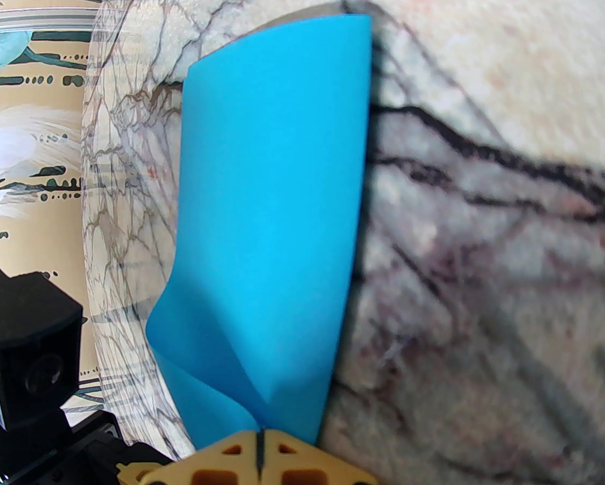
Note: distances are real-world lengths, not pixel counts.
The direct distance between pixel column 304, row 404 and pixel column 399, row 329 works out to 4.1 centimetres.
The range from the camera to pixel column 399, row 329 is 6.4 centimetres.
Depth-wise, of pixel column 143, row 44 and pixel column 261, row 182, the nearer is pixel column 261, row 182.
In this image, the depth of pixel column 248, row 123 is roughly 9.2 centimetres.
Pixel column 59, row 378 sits 9.8 centimetres from the camera.
